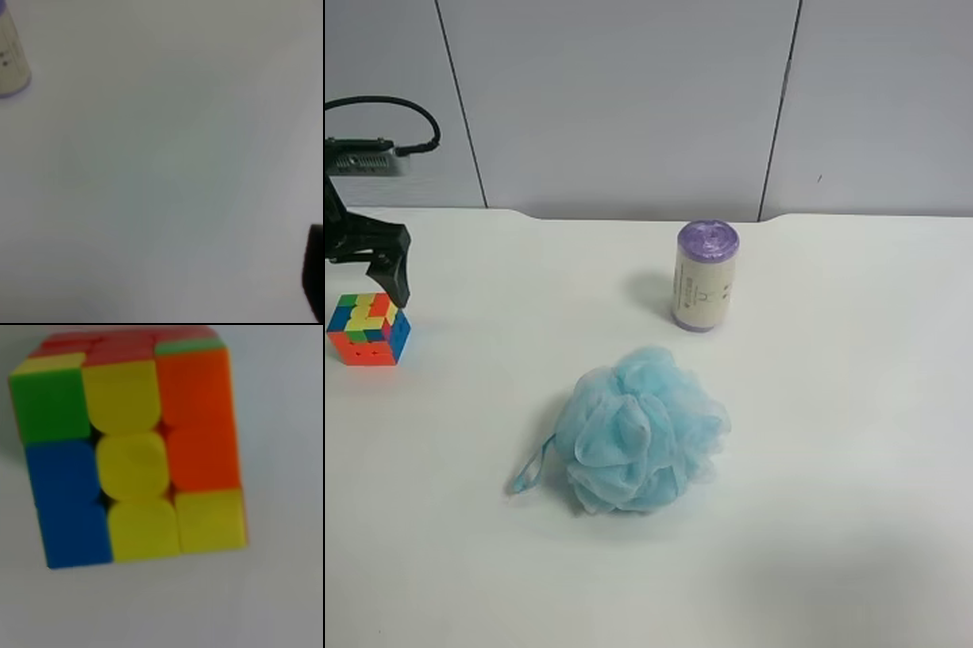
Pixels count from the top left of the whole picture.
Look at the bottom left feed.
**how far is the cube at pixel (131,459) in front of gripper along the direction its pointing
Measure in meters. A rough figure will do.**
0.03 meters

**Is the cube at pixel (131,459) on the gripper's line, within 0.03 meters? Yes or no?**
yes

